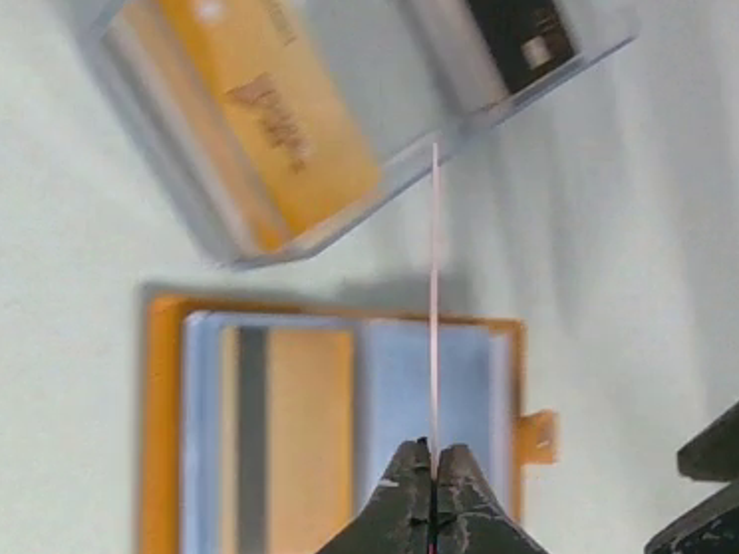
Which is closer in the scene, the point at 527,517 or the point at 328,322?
the point at 328,322

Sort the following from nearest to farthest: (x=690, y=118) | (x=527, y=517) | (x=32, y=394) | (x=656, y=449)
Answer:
(x=32, y=394)
(x=527, y=517)
(x=656, y=449)
(x=690, y=118)

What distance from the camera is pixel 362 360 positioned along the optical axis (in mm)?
336

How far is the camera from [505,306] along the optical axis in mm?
394

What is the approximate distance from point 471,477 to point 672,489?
36.4 cm

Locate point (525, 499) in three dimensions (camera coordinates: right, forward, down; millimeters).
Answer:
(73, 387, 104)

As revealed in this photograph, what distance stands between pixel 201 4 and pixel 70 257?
9.1 cm

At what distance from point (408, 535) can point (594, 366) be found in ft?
1.117

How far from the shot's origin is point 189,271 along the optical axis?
31.3cm

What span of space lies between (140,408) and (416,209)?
143mm

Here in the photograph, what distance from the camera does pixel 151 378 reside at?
300mm

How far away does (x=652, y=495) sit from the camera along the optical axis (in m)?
0.437

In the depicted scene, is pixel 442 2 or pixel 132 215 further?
pixel 442 2

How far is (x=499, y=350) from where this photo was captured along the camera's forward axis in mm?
363

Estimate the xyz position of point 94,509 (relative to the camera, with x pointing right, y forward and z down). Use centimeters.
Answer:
(-9.1, 28.5, 7.7)

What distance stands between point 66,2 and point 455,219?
17.2cm

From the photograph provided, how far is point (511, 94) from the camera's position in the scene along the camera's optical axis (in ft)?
1.196

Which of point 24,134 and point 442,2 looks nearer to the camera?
point 24,134

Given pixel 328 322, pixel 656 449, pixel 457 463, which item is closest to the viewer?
pixel 457 463

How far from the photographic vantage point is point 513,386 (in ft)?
1.209

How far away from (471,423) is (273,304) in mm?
96

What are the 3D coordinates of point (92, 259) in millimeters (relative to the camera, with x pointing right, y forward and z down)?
(-91, 295, -5)

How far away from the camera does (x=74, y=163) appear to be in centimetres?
29.6
